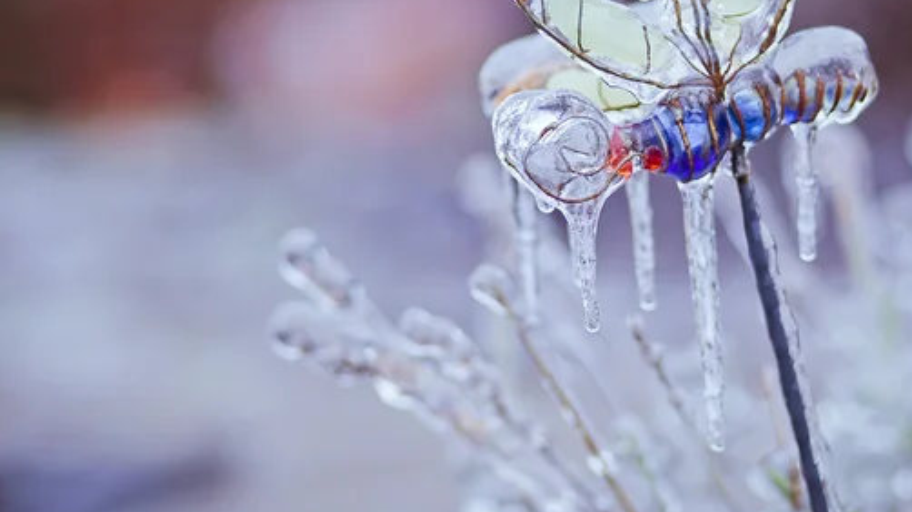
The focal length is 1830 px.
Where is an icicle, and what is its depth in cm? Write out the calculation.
Position in the image: (707, 295)
Endpoints: (696, 182), (718, 447)
Apparent size = sqrt((718 - 696)^2 + (447 - 182)^2) = 266 px
Real size: about 6.0 cm
Distance = focal length * real size / apparent size = 1830 * 6.0 / 266 = 41.3 cm
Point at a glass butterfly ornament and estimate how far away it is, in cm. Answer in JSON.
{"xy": [662, 57], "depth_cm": 40.4}
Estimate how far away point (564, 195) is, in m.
0.382
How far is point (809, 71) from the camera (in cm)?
40.4
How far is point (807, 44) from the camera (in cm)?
41.0
